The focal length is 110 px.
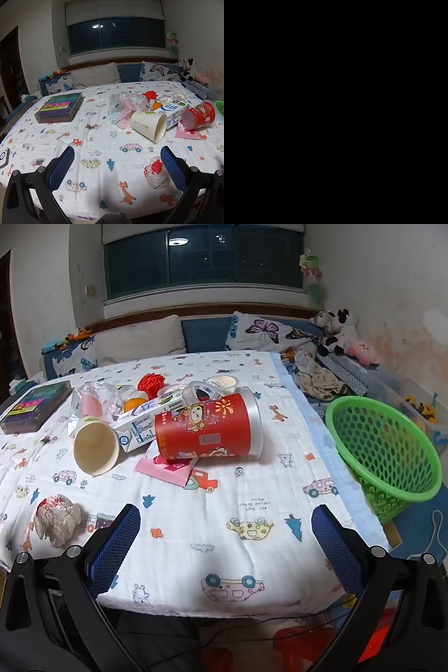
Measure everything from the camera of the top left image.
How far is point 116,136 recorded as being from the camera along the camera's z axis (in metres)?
0.291

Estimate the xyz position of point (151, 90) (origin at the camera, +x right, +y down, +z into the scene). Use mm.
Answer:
(222, -125, 558)

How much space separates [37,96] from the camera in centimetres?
142.4

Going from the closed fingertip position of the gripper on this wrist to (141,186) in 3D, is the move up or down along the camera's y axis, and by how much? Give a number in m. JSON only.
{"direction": "down", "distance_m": 0.101}

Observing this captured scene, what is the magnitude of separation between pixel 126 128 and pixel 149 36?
2.343m

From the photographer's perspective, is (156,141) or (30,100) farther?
(30,100)

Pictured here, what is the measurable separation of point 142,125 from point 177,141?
11.2 centimetres

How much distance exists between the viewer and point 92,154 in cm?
24.7

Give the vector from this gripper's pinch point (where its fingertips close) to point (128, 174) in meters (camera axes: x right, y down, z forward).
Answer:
(0.029, 0.087, 0.062)

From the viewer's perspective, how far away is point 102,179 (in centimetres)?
18.6

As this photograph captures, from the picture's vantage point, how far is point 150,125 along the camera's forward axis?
23.1 centimetres

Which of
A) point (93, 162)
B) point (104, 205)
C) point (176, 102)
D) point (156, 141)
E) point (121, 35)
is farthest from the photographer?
point (121, 35)

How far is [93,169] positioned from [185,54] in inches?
77.74

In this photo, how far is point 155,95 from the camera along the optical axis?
38.3cm

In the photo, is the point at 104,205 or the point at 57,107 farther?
the point at 57,107

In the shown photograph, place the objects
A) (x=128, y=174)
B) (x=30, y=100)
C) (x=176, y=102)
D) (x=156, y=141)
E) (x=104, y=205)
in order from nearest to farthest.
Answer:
(x=104, y=205) → (x=128, y=174) → (x=156, y=141) → (x=176, y=102) → (x=30, y=100)

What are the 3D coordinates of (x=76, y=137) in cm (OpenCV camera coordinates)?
(-11.0, 7.7, 30.4)

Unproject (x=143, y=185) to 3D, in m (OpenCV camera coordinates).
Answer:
(0.059, 0.141, 0.163)

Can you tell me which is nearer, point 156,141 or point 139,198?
point 139,198

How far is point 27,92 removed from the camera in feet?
5.172

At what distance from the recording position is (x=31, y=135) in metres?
0.328

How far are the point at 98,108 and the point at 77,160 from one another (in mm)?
256

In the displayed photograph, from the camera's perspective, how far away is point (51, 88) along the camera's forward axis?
52.08 inches

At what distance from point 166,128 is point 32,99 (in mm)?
1710

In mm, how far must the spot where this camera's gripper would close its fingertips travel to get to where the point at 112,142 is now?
151

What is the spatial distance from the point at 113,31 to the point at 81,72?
1346 mm

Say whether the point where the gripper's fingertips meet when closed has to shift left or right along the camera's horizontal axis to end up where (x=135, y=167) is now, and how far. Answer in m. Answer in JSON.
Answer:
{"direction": "right", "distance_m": 0.044}
